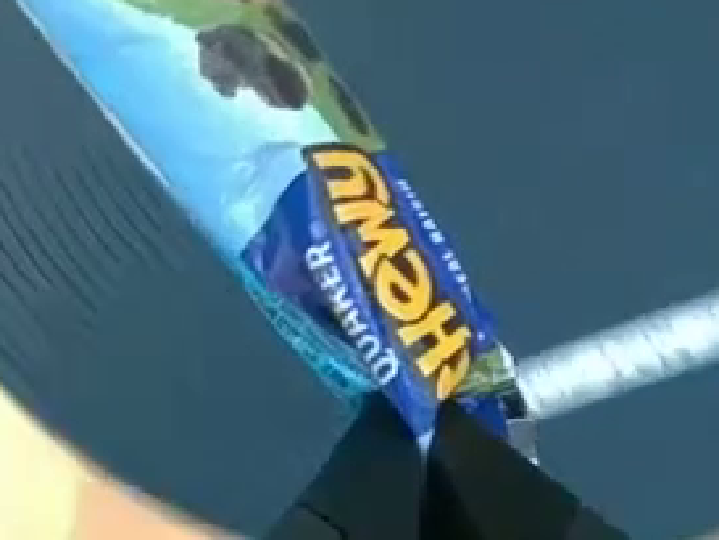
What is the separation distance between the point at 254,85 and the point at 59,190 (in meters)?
0.150

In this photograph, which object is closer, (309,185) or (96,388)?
(309,185)

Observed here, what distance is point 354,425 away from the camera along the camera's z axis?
0.289ft

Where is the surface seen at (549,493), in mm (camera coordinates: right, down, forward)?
(16, 19, 73)

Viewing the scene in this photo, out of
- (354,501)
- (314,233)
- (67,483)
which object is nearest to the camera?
(354,501)

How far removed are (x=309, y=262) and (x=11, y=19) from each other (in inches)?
6.62

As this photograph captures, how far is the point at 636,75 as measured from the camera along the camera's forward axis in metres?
0.232

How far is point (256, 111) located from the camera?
10.2 centimetres

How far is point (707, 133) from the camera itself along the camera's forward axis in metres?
0.236

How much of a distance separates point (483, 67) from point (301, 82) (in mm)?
137

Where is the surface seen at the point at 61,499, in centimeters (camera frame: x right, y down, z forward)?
(-9.0, 6.9, 25.2)

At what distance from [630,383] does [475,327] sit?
0.526 ft

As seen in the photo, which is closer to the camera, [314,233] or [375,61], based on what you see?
[314,233]

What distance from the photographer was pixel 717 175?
0.782 feet

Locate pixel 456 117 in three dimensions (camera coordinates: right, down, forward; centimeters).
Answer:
(2.6, -4.2, 23.3)

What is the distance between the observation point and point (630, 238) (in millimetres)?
241

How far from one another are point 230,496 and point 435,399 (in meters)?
0.173

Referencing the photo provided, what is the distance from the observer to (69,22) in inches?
4.06

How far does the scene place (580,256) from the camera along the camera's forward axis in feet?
0.794

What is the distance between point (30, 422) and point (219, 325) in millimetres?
65

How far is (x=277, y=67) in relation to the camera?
0.340 ft

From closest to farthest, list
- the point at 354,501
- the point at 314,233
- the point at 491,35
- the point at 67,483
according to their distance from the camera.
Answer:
the point at 354,501 → the point at 314,233 → the point at 491,35 → the point at 67,483

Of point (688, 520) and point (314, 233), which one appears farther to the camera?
point (688, 520)
